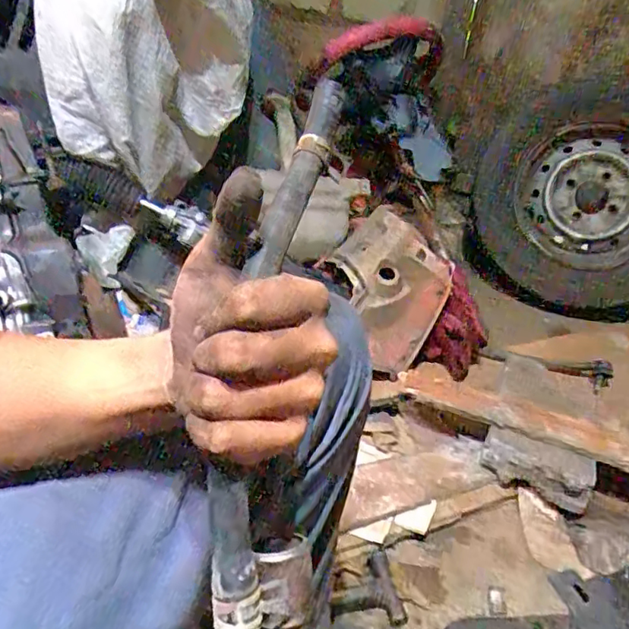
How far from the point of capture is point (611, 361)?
109.8 cm

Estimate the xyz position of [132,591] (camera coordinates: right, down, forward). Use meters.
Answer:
(-0.114, 0.173, 0.358)

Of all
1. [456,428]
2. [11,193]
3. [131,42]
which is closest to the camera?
[11,193]

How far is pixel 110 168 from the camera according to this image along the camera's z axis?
0.97 metres

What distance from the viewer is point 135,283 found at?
108.3cm

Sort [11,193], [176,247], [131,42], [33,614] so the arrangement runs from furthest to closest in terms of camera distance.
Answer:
[176,247] → [131,42] → [11,193] → [33,614]

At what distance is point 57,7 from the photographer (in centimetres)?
84.8

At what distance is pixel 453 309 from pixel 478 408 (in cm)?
22.0

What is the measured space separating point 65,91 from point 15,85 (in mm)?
89

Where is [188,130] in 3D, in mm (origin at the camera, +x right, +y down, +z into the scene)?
(-250, -364, 1043)

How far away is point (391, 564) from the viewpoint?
2.562 ft

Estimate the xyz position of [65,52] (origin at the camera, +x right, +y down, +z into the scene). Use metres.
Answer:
(-0.412, -0.433, 0.867)

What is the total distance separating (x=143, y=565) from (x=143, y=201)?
0.78m

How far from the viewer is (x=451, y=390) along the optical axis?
948mm

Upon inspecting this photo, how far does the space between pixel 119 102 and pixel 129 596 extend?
0.80 m

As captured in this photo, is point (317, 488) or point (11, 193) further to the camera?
point (11, 193)

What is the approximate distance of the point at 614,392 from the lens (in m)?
1.07

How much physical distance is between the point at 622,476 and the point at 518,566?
0.22 metres

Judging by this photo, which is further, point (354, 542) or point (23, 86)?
point (23, 86)

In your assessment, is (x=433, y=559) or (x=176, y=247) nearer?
(x=433, y=559)

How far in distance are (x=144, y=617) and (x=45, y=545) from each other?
0.08 metres

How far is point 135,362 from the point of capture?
31.9cm

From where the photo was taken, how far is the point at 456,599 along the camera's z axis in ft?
2.49
